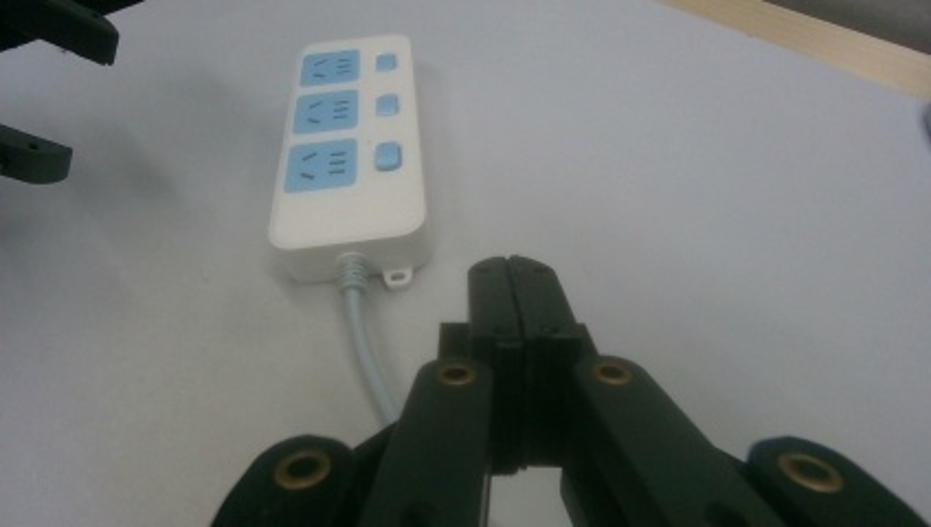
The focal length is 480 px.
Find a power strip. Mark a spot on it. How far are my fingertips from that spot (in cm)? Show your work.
Where the fingertips would meet: at (502, 291), depth ≈ 11.2 cm
Power strip: at (350, 198), depth ≈ 21.9 cm
Forward = object depth - fingertip depth = 21.9 - 11.2 = 10.7 cm
Right of the fingertips ≈ -6.1 cm
Down from the fingertips ≈ -3.6 cm
Straight-line distance = √(forward² + right² + down²) = √(10.7² + (-6.1)² + (-3.6)²) = 12.8 cm
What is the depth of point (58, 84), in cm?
33.2
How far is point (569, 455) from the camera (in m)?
0.076
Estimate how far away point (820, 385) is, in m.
0.189
